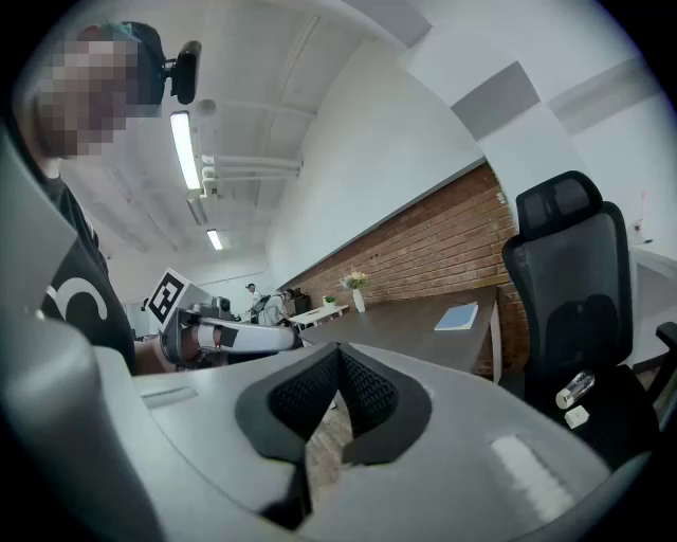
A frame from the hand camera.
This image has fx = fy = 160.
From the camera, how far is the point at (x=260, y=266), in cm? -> roughly 473.4 cm
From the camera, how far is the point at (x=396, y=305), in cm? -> roughly 120.0 cm
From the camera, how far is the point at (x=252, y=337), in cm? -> roughly 13.2 cm
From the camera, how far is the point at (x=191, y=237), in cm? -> roughly 309.9 cm
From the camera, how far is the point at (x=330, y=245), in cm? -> roughly 179.8 cm
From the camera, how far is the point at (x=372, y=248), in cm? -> roughly 147.4 cm
